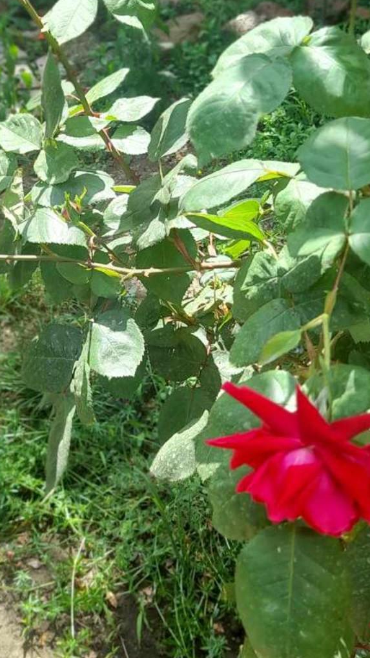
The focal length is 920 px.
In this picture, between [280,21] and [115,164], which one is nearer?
[280,21]

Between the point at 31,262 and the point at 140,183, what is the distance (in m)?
0.19

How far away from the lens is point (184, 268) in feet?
3.86

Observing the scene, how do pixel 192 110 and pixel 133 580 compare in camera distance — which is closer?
pixel 192 110

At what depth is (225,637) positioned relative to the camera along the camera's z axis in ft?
5.77

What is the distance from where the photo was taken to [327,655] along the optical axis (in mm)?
732

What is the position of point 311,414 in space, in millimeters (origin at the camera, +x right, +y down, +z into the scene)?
(88, 58, 665)

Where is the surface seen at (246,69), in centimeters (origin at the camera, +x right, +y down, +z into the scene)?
(6, -24, 85)

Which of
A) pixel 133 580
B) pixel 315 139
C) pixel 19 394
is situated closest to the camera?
pixel 315 139

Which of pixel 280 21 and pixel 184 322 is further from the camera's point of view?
pixel 184 322

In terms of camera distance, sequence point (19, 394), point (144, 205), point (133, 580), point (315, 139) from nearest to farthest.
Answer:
point (315, 139)
point (144, 205)
point (133, 580)
point (19, 394)

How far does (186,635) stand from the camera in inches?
68.7

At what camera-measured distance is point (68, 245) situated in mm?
1186

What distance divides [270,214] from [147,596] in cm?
84

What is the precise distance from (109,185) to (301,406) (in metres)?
0.70

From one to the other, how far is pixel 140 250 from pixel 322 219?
39 cm

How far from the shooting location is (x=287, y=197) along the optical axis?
93 centimetres

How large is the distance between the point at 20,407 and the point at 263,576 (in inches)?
58.0

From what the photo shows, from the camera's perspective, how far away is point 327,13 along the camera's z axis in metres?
2.98

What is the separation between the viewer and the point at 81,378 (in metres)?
1.15

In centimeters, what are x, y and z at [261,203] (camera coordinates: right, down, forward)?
(9, -15, 113)

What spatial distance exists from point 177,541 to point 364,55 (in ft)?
3.73

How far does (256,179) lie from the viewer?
901mm
